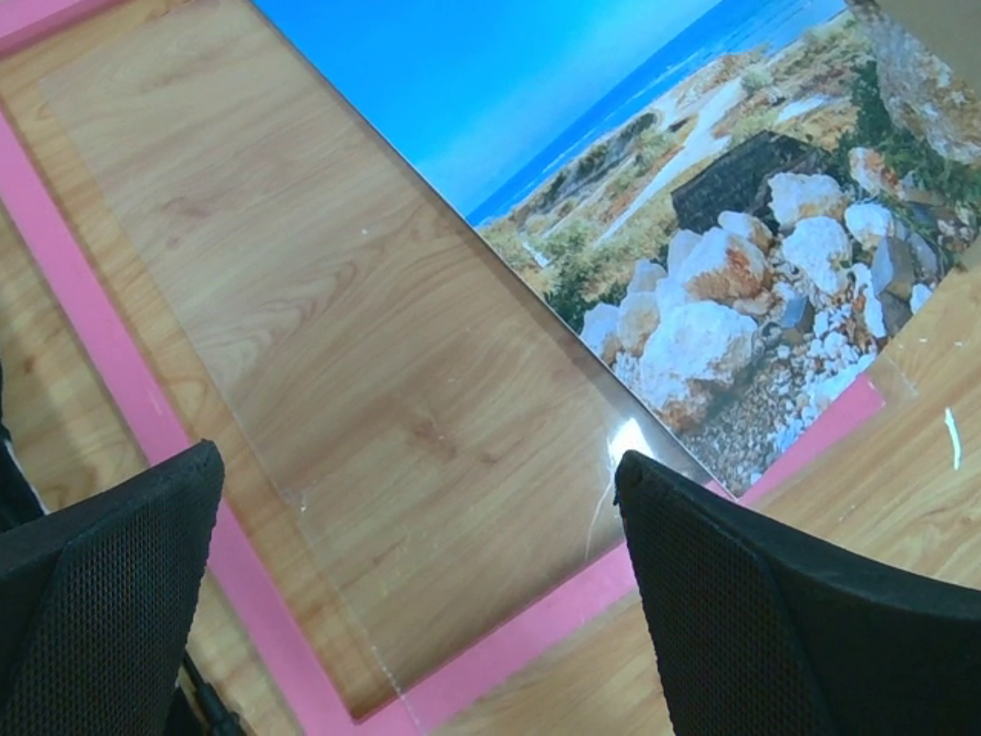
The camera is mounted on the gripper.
**How far must the end effector move forward until its tips are level with the pink bar seen at (2, 29)? I need it in centimetres.**
Something like 29.0 cm.

**distance left right from fingers to the pink bar seen at (2, 29)? I need it in centimetres.**
For the pink bar seen at (2, 29): 23.3 cm left.

